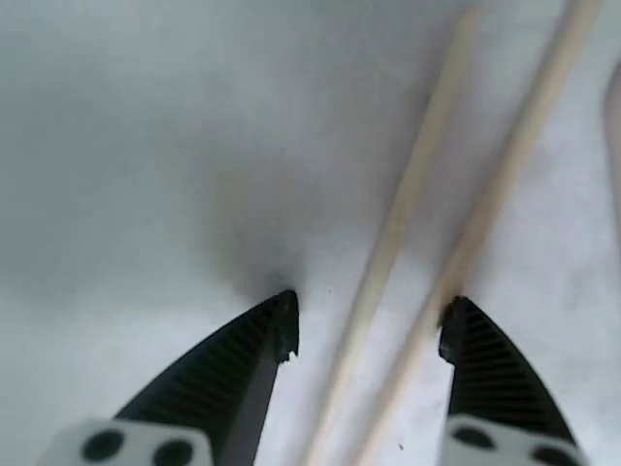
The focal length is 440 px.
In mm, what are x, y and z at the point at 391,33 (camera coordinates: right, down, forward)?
(25, -55, 126)

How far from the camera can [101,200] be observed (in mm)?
135

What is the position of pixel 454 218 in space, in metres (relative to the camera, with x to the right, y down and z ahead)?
(0.048, -0.003, 0.143)

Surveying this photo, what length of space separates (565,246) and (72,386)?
173mm

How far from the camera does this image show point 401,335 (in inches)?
6.12

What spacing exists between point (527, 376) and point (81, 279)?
0.424 feet

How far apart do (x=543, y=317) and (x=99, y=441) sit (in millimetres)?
140

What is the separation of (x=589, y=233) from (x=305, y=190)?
9.3cm

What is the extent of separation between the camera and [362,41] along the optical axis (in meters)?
0.13

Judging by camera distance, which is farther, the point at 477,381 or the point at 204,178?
the point at 204,178

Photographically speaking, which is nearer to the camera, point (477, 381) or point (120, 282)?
point (477, 381)

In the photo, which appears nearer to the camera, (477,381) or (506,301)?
(477,381)

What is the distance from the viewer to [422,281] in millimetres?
149

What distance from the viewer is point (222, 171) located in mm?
134

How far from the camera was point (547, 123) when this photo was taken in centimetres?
13.4

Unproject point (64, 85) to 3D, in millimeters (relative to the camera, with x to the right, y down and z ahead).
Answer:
(-67, -39, 124)

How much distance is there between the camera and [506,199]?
141mm

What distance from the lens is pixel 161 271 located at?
14.3 cm

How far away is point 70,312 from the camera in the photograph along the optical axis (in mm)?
145

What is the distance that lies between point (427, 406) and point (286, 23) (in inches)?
5.46
